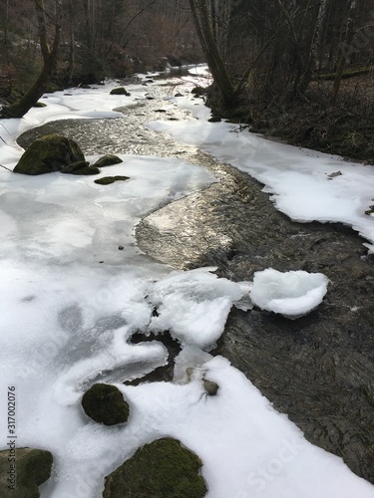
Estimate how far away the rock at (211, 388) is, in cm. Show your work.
Edges: (210, 380), (210, 396)
Real size ≈ 13.4 cm
Size in pixels = 396 − 380 = 16 px
Focal length ≈ 370 px
Distance = focal length × real size / size in pixels = 370 × 13.4 / 16 = 309.9 cm
